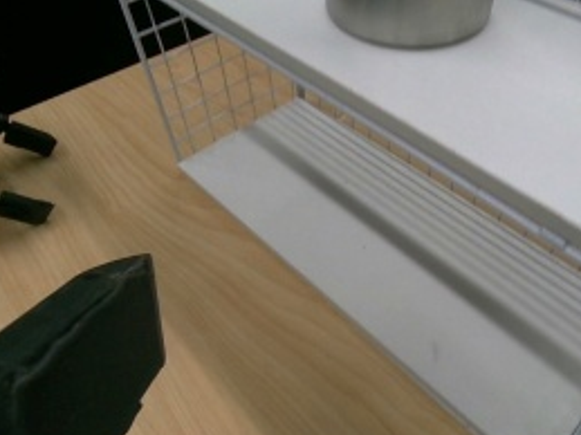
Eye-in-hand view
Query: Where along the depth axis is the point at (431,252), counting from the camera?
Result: Approximately 0.386m.
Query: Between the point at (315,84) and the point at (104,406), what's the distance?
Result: Approximately 0.190m.
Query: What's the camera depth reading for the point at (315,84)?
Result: Approximately 0.234m.
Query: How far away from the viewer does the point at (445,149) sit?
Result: Approximately 0.184m.
